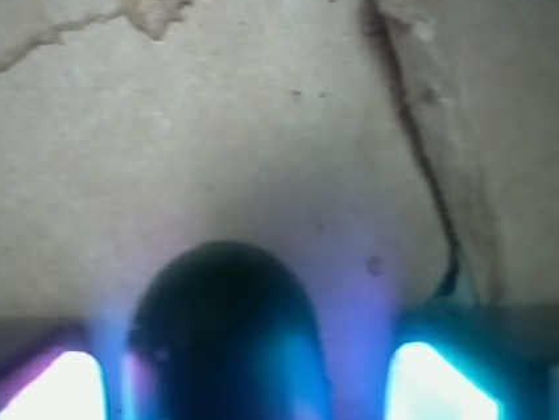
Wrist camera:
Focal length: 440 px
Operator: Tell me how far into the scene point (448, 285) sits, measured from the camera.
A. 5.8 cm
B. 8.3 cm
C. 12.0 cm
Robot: B
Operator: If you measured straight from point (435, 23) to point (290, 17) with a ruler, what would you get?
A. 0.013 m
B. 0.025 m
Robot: B
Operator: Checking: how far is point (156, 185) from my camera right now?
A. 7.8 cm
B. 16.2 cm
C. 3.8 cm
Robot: A
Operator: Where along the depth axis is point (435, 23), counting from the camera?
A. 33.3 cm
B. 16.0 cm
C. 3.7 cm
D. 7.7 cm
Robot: D
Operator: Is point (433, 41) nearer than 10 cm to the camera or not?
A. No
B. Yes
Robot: B
